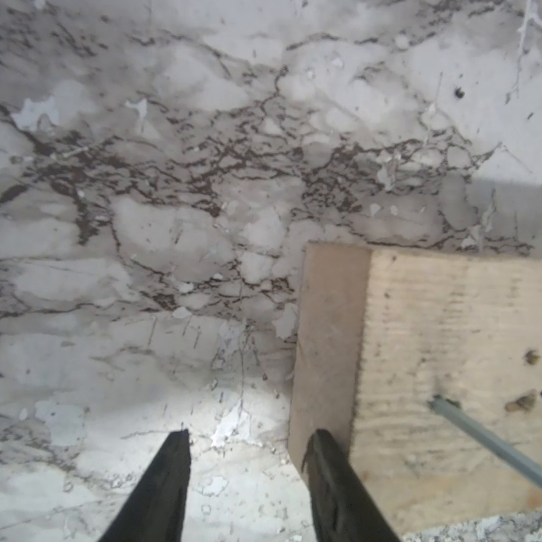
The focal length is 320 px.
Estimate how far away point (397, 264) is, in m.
0.082
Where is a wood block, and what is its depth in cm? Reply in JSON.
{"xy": [489, 333], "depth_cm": 9.4}
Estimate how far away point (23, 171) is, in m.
0.093
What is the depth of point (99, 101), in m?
0.096
